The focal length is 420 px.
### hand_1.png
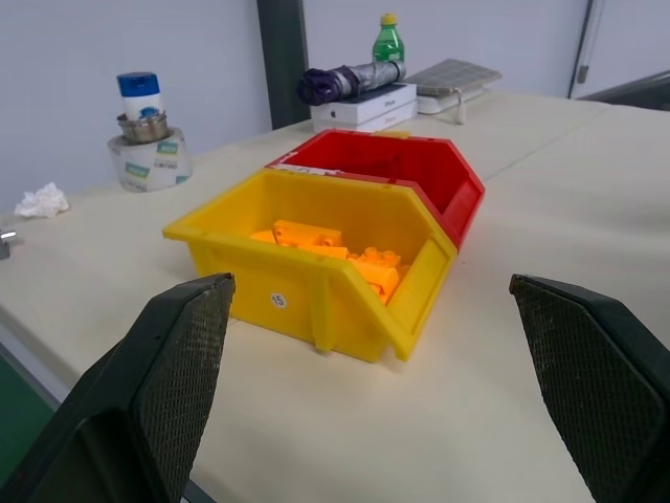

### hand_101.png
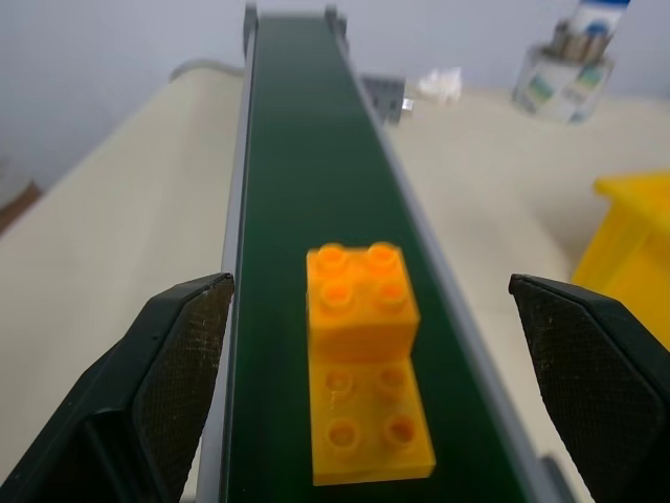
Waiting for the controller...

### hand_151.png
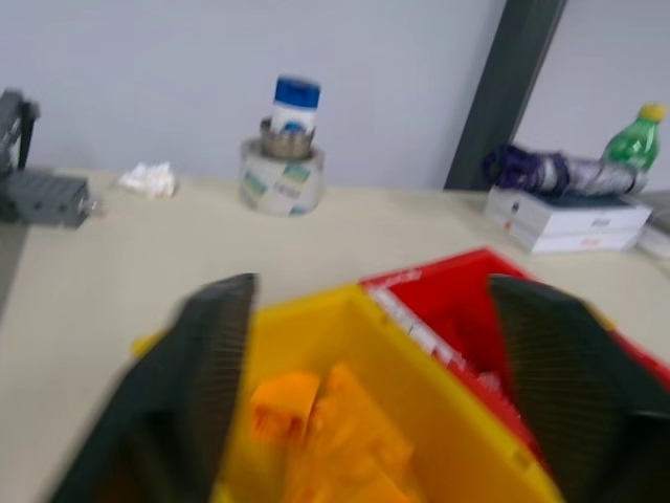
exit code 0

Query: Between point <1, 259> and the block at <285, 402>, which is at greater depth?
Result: point <1, 259>
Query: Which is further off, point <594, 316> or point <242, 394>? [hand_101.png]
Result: point <242, 394>
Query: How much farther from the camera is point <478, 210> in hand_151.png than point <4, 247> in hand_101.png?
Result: 27.7cm
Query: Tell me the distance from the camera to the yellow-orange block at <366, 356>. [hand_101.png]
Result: approx. 11.5cm
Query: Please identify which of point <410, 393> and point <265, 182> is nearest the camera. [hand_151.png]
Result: point <410, 393>
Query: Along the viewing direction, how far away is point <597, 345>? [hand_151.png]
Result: approx. 6.7cm
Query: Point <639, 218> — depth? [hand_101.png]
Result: approx. 20.9cm
